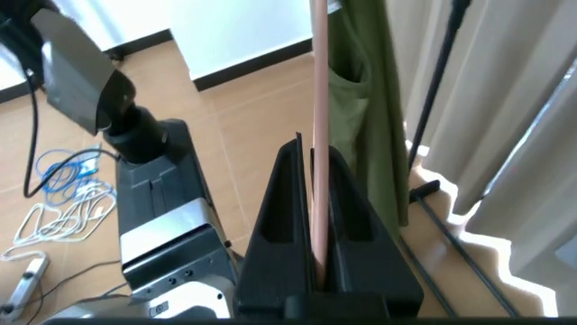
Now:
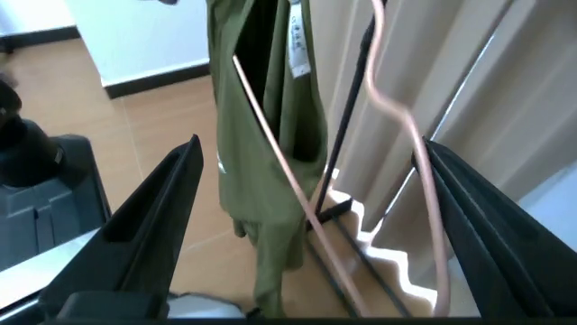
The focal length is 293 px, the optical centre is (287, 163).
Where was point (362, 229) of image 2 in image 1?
[454, 211]
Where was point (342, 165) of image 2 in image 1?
[431, 144]
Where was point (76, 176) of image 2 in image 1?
[178, 154]
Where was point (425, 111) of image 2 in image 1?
[537, 75]
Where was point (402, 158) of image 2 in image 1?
[504, 132]
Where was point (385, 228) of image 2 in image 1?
[482, 212]
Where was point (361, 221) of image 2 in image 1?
[454, 202]
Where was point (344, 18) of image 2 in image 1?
out of view
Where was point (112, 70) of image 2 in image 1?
[199, 65]
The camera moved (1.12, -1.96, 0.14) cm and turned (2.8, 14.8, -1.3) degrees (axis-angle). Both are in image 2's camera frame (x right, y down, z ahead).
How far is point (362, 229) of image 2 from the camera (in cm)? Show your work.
In image 1: (454, 211)
Lens distortion: small
Without the rotation = (454, 211) rotated by (-2.8, -14.8, 1.3) degrees = (365, 223)
Parallax in y = 223 - 229 = -6 px, too small to triangulate
Estimated depth ≈ 120.9 cm
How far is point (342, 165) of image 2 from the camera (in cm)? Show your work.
In image 1: (431, 144)
Lens distortion: small
Without the rotation = (431, 144) rotated by (-2.8, -14.8, 1.3) degrees = (346, 162)
Parallax in x = 346 - 342 = 4 px, too small to triangulate
Estimated depth ≈ 118.8 cm
